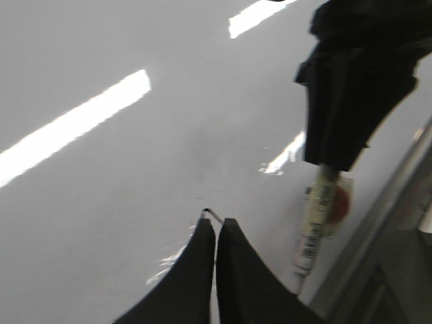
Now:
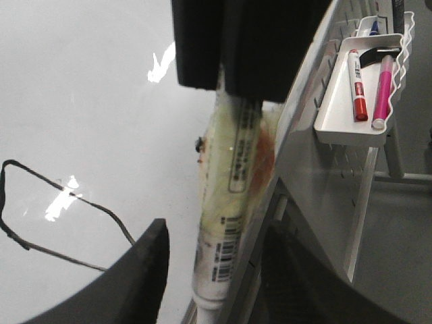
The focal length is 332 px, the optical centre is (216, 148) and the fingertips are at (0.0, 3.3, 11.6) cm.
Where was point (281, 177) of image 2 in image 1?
[380, 265]
